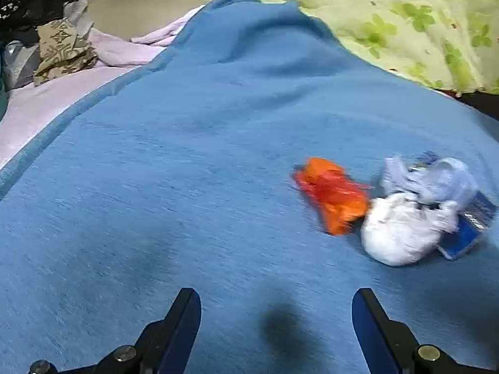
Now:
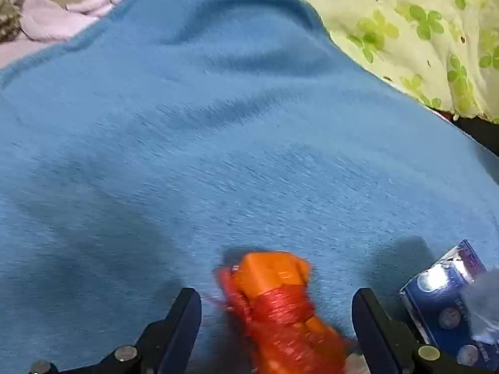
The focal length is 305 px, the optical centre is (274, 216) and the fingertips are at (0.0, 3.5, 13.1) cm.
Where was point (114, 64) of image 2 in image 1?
[189, 77]
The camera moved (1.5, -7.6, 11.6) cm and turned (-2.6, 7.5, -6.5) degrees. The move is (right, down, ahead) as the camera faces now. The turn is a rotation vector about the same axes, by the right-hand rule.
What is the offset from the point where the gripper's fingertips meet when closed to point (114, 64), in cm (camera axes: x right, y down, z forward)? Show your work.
Match in image 1: (189, 77)
Lens distortion: too large to triangulate
Depth ≈ 23.1 cm
Right of the camera ≈ -14.9 cm
Down from the camera ≈ -14.3 cm
From the fingertips = (right, down, depth) − fingertips = (-14.9, -14.3, 23.1) − (0.0, 3.5, 13.1) = (-14.9, -17.8, 10.0) cm
Between the fingers? no
